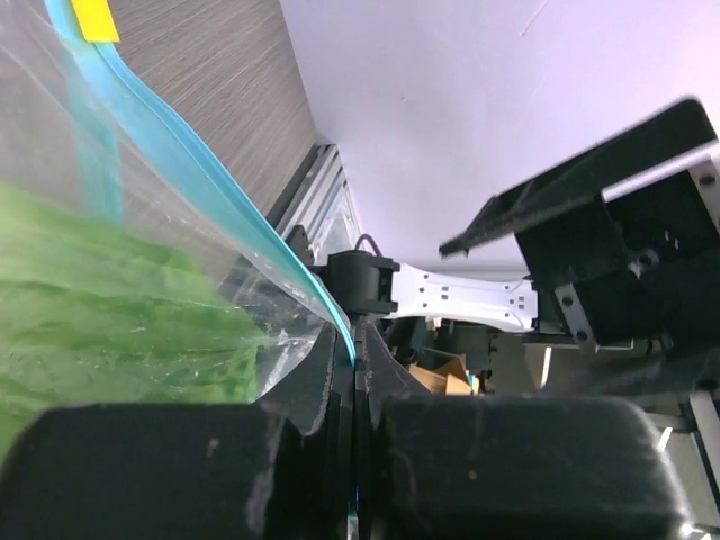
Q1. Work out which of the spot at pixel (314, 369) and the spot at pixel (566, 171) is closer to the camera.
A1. the spot at pixel (314, 369)

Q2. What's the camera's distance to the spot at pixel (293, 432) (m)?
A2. 0.041 m

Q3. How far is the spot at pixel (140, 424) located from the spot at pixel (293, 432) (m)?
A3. 0.014 m

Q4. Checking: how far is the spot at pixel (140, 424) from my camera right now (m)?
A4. 0.033 m

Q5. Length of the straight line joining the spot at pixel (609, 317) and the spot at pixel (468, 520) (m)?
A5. 0.237 m

